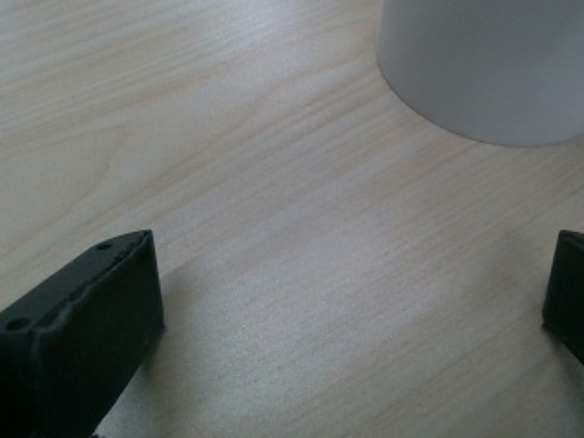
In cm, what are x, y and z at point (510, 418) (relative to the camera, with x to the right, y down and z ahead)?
(5.1, 4.6, 8.8)

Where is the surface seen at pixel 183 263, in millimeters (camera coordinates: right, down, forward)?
(-29, 12, 109)

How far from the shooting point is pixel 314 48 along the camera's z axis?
0.471ft

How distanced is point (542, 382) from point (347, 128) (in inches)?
3.46

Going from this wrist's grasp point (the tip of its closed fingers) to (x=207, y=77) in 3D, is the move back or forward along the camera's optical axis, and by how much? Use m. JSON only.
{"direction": "forward", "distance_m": 0.027}

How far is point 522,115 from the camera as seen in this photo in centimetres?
10.9

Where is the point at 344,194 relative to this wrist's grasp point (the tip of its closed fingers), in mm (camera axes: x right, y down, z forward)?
(0, -15, 3)

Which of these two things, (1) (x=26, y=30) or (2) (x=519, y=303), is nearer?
(2) (x=519, y=303)

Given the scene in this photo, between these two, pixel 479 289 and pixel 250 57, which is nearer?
pixel 479 289

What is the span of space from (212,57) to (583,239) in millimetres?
127

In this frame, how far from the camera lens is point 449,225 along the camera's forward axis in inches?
4.34

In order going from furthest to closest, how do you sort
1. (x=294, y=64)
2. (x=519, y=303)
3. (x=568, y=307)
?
(x=294, y=64) → (x=519, y=303) → (x=568, y=307)

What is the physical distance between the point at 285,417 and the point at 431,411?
0.034 metres

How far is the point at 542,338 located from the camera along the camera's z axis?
96mm

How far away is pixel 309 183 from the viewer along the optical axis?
119 mm

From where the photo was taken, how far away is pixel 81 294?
6.2cm

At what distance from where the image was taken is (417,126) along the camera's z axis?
126mm

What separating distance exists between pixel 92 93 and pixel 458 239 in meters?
0.128

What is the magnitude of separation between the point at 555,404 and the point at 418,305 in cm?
3.8

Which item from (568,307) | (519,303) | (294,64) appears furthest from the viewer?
(294,64)

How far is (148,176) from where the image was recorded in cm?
12.2

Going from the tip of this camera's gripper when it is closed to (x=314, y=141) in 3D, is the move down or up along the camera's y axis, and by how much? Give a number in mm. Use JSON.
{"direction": "up", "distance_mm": 32}

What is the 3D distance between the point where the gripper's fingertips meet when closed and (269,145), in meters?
0.040

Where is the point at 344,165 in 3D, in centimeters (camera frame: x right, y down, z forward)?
(1.6, -1.6, 12.1)

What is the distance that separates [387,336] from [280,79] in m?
0.092

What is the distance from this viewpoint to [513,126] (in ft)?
0.372

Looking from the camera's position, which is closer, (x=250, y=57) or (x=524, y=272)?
(x=524, y=272)
